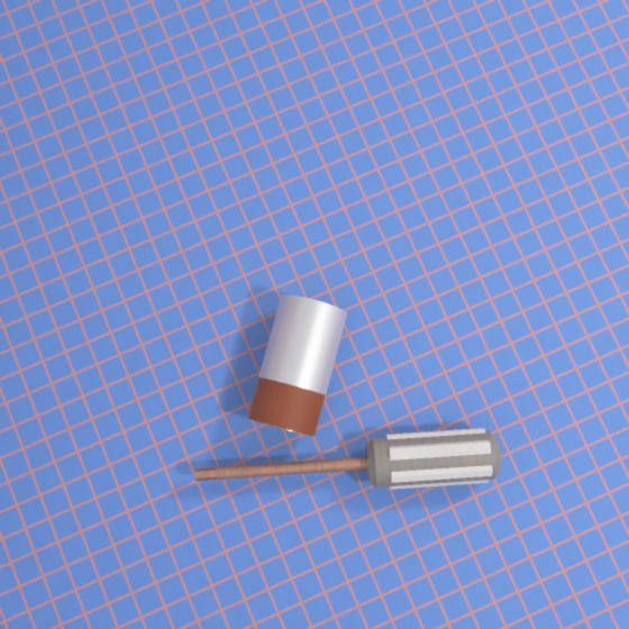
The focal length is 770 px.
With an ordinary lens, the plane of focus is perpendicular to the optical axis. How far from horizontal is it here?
approximately 8°

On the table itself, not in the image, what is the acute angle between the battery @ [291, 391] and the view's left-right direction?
approximately 75°

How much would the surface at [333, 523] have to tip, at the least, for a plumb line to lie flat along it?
approximately 90°

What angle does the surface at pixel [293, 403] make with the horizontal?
approximately 13°

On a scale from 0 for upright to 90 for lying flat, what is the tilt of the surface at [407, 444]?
approximately 37°

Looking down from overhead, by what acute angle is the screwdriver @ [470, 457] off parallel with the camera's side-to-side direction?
approximately 4°

